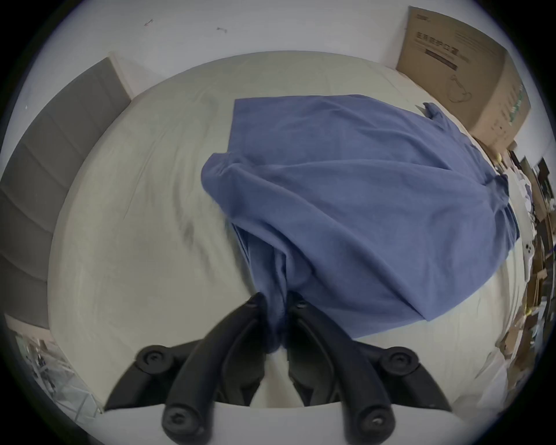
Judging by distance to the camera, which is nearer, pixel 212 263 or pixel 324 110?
pixel 212 263

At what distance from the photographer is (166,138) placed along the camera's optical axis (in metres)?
0.197

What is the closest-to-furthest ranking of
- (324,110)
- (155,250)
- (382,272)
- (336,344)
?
(336,344) < (382,272) < (155,250) < (324,110)

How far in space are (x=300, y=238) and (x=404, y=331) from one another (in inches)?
5.08

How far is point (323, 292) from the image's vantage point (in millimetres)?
112

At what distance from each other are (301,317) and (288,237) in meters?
0.058

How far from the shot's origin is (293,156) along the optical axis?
0.154 metres

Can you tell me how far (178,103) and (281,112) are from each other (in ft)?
0.875

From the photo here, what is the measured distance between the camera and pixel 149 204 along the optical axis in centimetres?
14.8

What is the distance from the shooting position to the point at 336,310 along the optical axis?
108mm

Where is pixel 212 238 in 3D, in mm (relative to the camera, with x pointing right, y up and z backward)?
(-54, -13, -129)

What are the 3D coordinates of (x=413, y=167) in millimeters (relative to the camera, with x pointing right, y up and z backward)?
(156, 64, -140)

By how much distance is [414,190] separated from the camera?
133 millimetres

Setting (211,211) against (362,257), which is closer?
(362,257)

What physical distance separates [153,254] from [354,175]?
0.204 m

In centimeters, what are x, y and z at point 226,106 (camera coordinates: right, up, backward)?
(-8.5, 19.0, -21.6)

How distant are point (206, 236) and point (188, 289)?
0.153 ft

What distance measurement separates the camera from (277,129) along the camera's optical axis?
0.577 feet

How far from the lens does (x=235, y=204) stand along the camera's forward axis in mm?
132

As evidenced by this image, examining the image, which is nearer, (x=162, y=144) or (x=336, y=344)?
(x=336, y=344)

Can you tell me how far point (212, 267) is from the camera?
12.0 cm

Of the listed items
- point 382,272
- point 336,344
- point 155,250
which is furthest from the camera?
point 155,250

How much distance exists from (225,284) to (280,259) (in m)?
0.046
